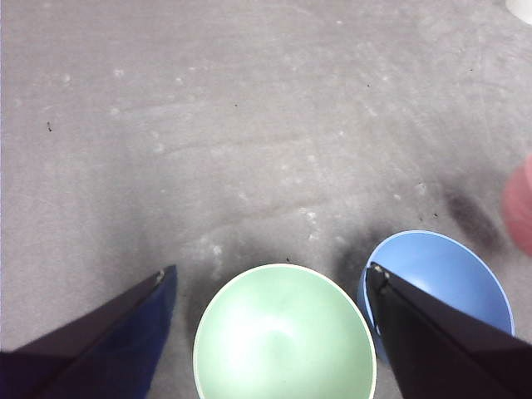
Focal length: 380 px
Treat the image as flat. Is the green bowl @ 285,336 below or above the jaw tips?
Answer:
below
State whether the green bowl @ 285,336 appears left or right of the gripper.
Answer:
right
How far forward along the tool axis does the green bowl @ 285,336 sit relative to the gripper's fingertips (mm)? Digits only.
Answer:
199
